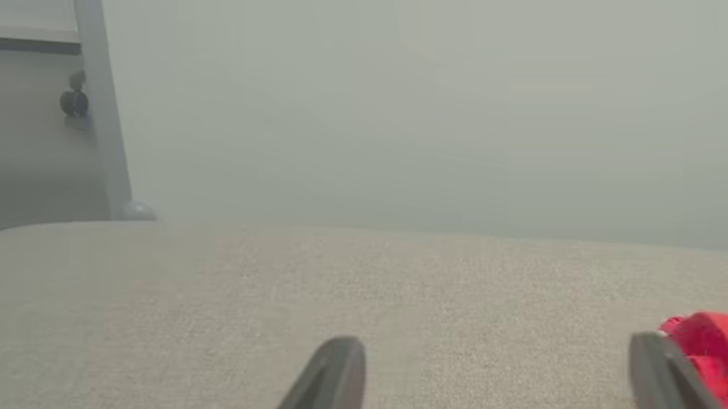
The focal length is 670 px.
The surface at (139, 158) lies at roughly 87.0 cm from the camera.
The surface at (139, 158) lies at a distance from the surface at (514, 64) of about 45.3 cm.
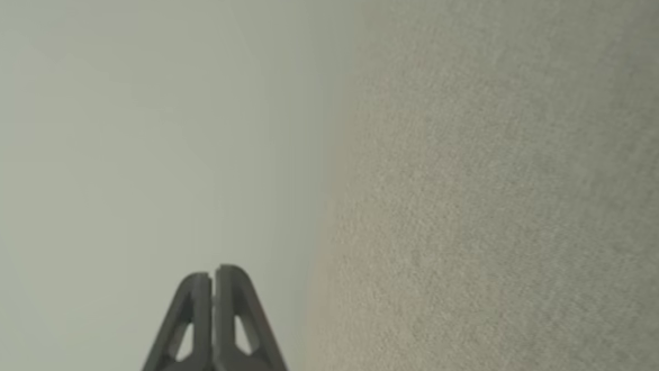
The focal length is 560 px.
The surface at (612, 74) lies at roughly 17.5 cm from the camera.
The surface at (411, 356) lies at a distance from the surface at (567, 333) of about 10.8 cm.
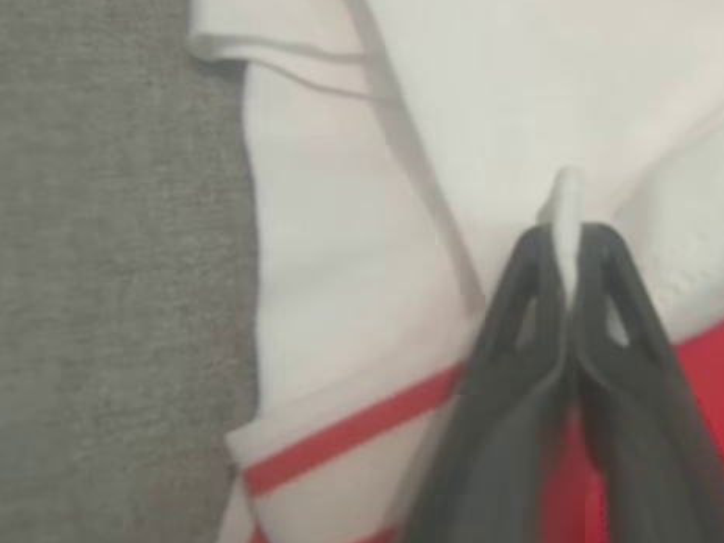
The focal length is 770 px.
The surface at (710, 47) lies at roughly 12.1 cm from the camera.
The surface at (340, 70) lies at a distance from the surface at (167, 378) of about 5.4 cm.
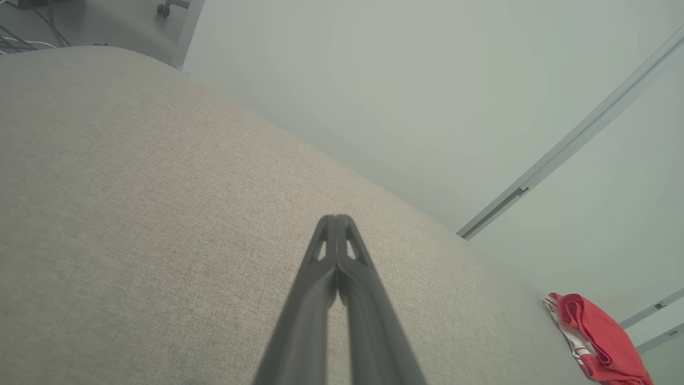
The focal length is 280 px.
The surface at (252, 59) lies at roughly 73.2 cm from the camera.
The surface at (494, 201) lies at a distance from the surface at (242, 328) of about 92.7 cm.
